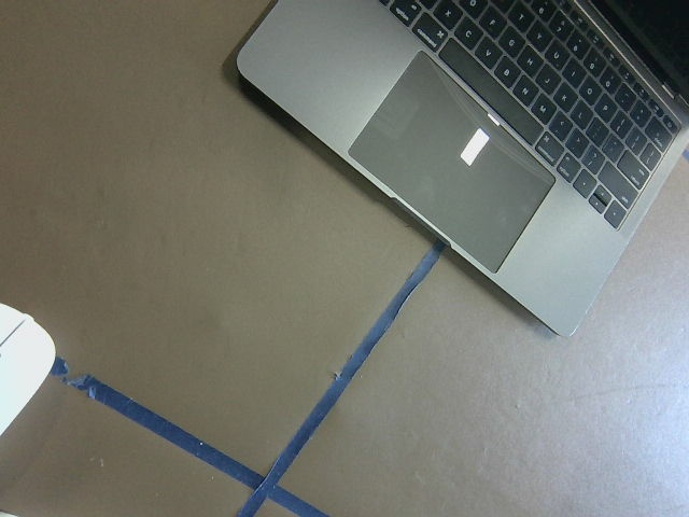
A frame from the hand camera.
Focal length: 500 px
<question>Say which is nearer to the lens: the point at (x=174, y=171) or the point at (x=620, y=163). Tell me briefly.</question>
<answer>The point at (x=174, y=171), by the look of it.</answer>
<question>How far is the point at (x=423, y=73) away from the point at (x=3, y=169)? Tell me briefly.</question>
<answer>Best guess: 9.9 inches.</answer>
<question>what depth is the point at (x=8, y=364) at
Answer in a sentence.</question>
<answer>The point at (x=8, y=364) sits about 9.9 inches away.</answer>
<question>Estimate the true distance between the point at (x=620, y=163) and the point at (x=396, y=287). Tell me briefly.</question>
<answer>Close to 8.0 inches.</answer>
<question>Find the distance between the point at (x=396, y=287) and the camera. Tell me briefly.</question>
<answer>13.2 inches from the camera.</answer>
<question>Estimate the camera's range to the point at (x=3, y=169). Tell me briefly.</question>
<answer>Estimated at 10.3 inches.</answer>
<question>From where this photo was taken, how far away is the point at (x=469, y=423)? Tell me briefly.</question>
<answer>About 14.3 inches.</answer>
